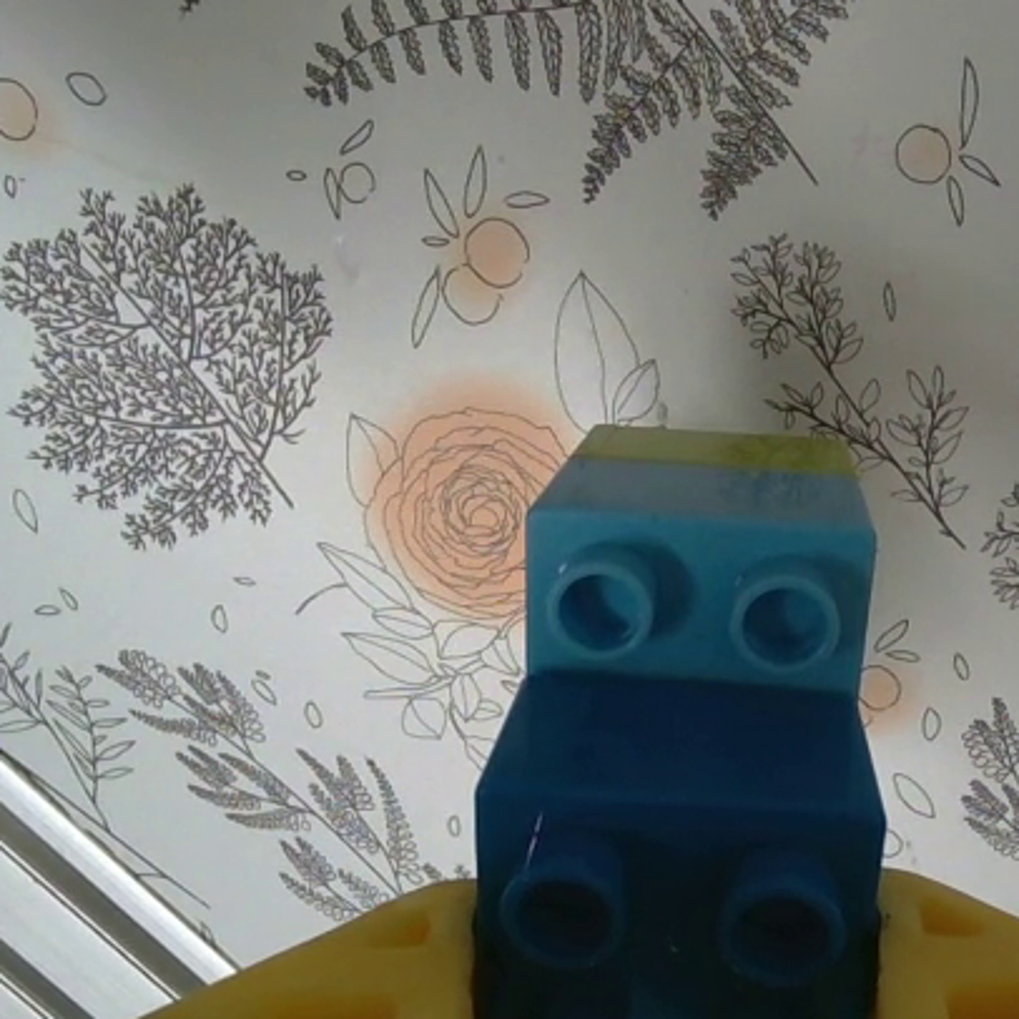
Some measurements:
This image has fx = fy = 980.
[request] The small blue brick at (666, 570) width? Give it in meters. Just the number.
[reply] 0.031
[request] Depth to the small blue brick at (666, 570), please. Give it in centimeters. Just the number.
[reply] 8.8
